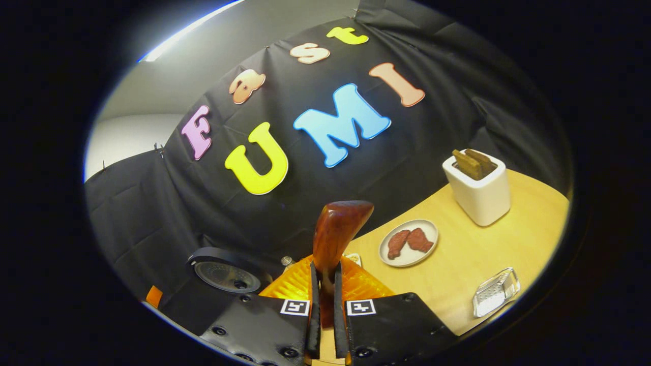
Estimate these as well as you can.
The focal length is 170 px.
**Question:** Range to the spot at pixel 249,278?
**Answer:** About 35.8 cm

**Question:** Depth reading at the wooden spoon at 335,239?
**Answer:** About 9.6 cm

**Question:** Would the spot at pixel 378,91 be farther from the viewpoint than the spot at pixel 240,204?
**Answer:** No

**Question:** Distance to the spot at pixel 447,149 exceeds distance to the spot at pixel 341,219 by how much?
**Answer:** About 55.3 cm

